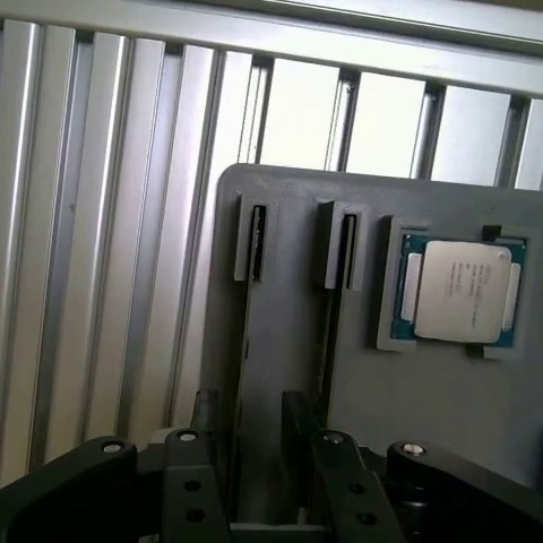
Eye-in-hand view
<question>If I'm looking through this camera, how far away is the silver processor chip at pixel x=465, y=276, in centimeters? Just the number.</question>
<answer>18.6</answer>
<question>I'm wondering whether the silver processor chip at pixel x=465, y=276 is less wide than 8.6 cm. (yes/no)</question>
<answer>Yes.</answer>
